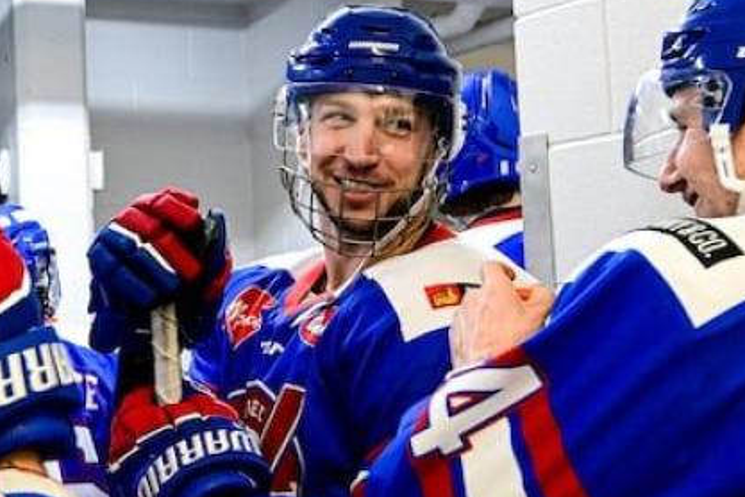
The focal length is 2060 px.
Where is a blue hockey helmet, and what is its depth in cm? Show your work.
Position in the image: (379, 72)
Edge pixels: (343, 251), (385, 8)
Span in pixels = √((385 − 343)² + (251 − 8)²) = 247 px
Physical span ≈ 33.6 cm
Depth = focal length × physical span / span in pixels = 2060 × 33.6 / 247 = 280.2 cm
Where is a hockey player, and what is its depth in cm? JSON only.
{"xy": [304, 399], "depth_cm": 269.2}
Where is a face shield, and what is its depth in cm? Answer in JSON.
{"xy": [697, 122], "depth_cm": 236.1}
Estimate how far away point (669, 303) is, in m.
2.178
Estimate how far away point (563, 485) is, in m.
2.210
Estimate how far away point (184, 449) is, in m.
2.604
